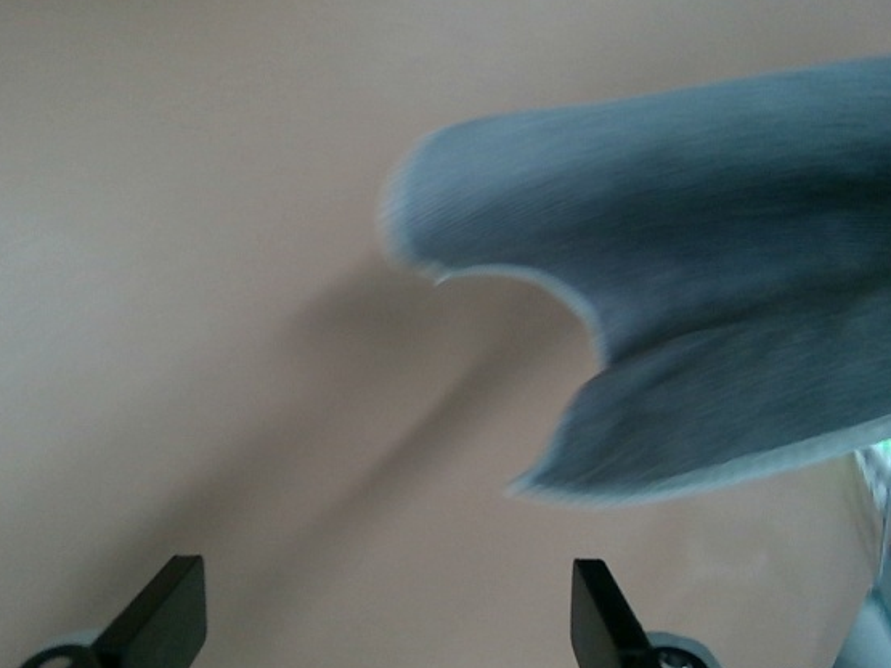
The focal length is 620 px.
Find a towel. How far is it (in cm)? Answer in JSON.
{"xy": [715, 331], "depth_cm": 25.9}
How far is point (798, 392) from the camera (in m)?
0.22
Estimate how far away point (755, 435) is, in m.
0.22
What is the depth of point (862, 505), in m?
0.88
